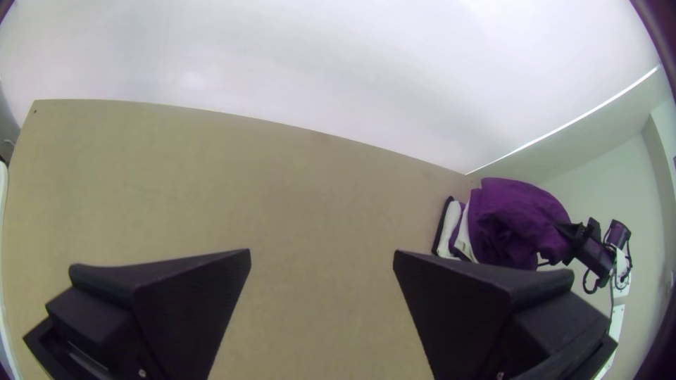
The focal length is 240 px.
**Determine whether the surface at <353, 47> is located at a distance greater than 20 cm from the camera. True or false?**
True.

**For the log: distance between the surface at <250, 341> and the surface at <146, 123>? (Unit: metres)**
0.350 m.

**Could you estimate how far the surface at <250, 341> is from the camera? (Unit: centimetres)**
27.2 cm.

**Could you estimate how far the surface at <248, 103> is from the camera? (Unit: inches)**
19.5 in.

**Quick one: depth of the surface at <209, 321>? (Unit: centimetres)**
6.8 cm.

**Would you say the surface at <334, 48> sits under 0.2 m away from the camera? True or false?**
False.

